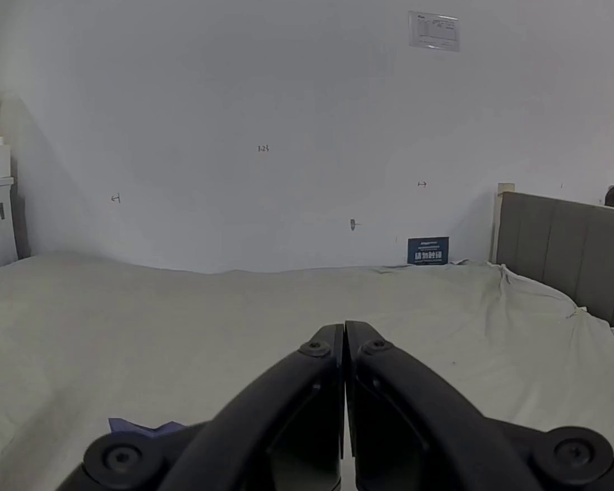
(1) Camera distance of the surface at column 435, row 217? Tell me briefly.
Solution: 120.0 cm from the camera.
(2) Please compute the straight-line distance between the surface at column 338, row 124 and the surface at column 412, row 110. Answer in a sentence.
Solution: I'd say 29.8 cm.
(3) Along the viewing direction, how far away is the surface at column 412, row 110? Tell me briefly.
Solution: Estimated at 109.7 cm.
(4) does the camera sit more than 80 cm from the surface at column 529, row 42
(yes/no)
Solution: Yes
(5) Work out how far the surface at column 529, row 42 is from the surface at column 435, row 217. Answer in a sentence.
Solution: The distance is about 94.8 cm.
